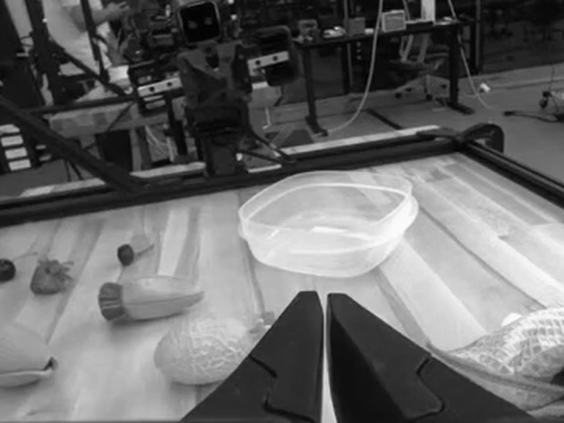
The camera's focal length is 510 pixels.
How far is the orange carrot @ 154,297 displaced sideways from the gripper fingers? 12.7 centimeters left
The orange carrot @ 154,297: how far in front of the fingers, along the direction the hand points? roughly 28.9 centimeters
